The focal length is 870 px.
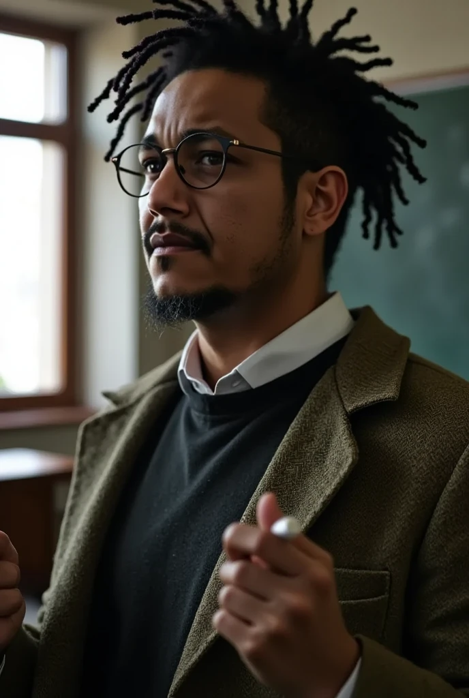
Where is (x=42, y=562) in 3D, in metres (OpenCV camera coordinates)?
(-0.62, 0.69, 2.83)

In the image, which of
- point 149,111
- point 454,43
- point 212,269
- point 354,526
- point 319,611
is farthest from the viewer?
point 454,43

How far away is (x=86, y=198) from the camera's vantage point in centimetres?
381

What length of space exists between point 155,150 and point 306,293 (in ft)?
1.05

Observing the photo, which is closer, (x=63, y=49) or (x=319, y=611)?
(x=319, y=611)

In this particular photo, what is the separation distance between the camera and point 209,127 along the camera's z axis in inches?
50.9

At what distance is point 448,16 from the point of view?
2752 millimetres

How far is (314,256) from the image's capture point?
1.41 m

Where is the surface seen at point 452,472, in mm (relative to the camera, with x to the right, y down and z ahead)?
(264, 150, 1055)

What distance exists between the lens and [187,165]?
1.29 metres

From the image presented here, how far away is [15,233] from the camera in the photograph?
3715mm

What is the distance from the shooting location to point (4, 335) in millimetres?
3705

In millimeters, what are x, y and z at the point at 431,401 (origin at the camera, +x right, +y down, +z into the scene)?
(258, 69, 1146)

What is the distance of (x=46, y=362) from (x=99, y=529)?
8.63ft

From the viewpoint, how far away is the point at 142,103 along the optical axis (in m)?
1.64

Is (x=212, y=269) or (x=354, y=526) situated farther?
(x=212, y=269)

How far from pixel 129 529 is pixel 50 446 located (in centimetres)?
228

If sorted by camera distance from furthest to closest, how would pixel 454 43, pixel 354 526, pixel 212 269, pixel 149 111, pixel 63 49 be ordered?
pixel 63 49, pixel 454 43, pixel 149 111, pixel 212 269, pixel 354 526

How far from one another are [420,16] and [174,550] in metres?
2.21

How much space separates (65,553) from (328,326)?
0.55 meters

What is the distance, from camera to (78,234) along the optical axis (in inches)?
152

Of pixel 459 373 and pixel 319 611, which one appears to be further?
pixel 459 373

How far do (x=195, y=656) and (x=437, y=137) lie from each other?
2143 millimetres
